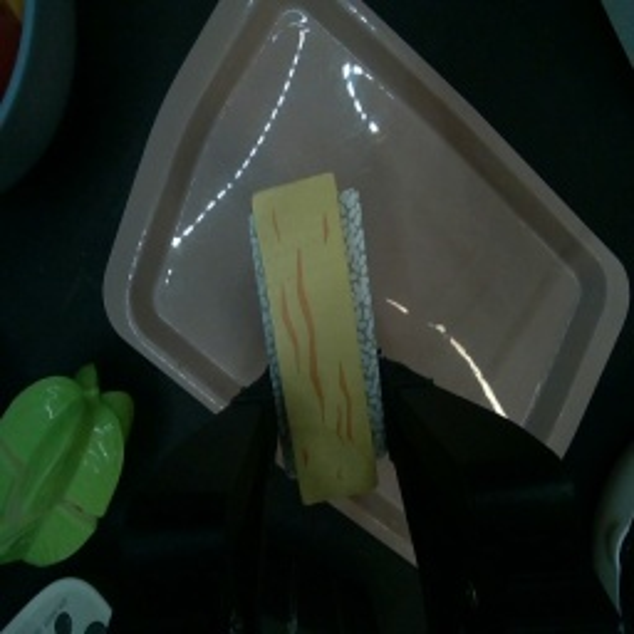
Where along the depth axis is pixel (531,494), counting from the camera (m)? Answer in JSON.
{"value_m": 0.07}
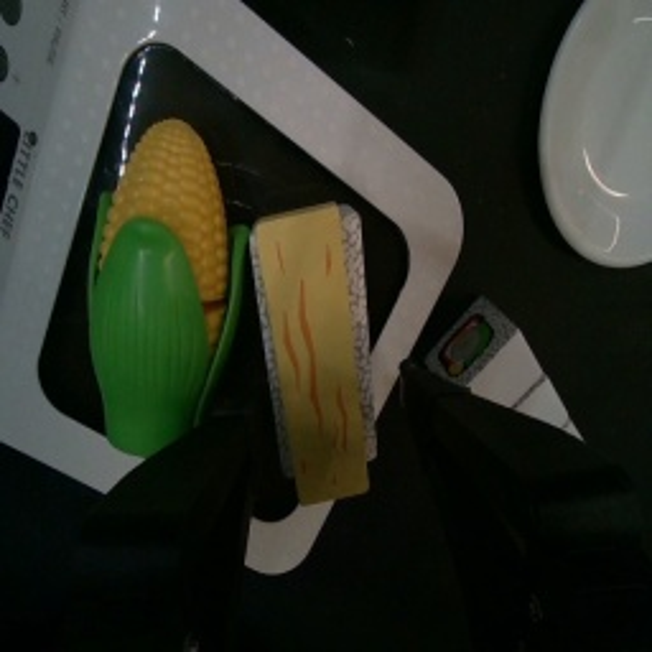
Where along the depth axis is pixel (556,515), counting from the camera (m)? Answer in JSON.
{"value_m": 0.07}
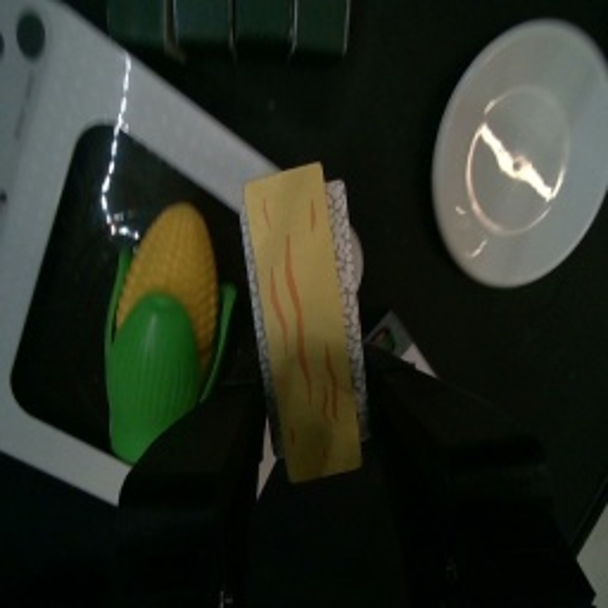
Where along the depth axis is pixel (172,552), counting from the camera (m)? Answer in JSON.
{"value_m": 0.07}
